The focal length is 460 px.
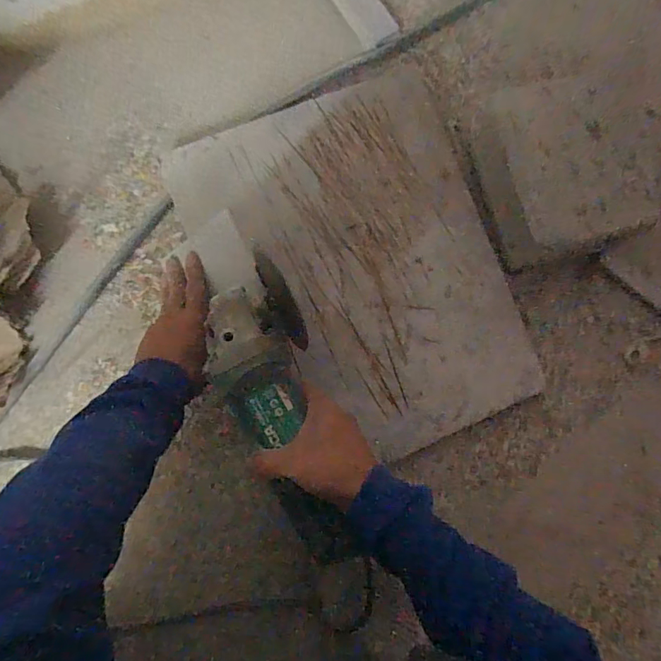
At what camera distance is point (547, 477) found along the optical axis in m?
0.584

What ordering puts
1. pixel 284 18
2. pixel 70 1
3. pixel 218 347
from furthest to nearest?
pixel 284 18
pixel 70 1
pixel 218 347

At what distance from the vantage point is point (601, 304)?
59.2cm

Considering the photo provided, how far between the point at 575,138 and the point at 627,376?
1.012 feet

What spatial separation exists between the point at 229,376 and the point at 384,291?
8.83 inches

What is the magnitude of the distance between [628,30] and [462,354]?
52.4cm

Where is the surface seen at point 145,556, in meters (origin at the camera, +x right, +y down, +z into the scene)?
(-0.195, 0.239, 0.488)

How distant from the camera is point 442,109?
596 mm

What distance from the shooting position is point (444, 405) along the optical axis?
1.768ft

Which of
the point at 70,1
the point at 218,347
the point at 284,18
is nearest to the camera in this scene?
the point at 218,347

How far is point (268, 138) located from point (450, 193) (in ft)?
0.733

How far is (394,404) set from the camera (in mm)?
530

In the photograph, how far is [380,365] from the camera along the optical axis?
530 mm

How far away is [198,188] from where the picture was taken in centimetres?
49.4

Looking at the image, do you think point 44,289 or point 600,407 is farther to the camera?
point 600,407

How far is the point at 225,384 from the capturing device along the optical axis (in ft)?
1.266

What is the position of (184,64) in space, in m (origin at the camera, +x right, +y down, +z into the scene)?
(-0.173, -0.316, 0.548)

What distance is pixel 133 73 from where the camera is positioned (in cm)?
52.6

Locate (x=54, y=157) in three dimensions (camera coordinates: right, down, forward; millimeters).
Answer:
(-309, -193, 516)

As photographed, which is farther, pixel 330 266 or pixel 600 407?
pixel 600 407

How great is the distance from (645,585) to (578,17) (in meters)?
0.752

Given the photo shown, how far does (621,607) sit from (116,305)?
0.711m
